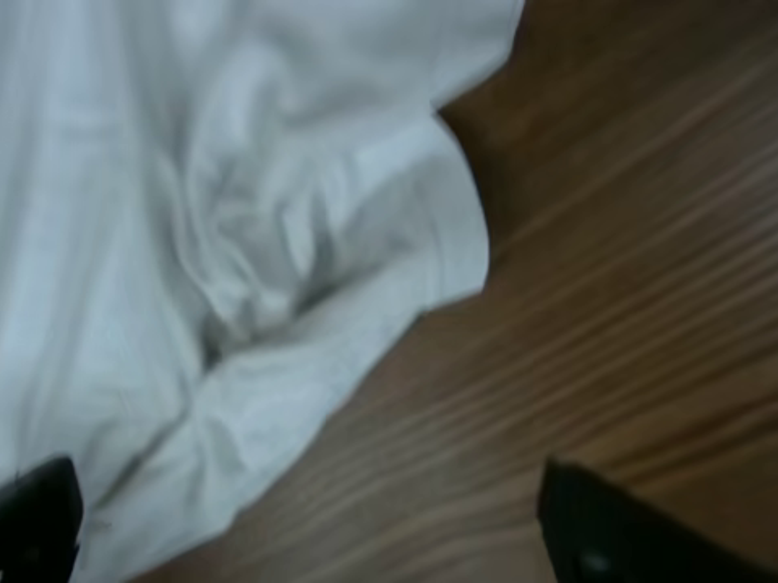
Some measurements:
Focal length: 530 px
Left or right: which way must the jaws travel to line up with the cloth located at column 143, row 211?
left
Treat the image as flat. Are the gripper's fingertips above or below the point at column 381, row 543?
above
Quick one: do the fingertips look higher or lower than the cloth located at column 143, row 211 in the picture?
lower
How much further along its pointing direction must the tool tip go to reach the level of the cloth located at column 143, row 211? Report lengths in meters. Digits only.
0.178
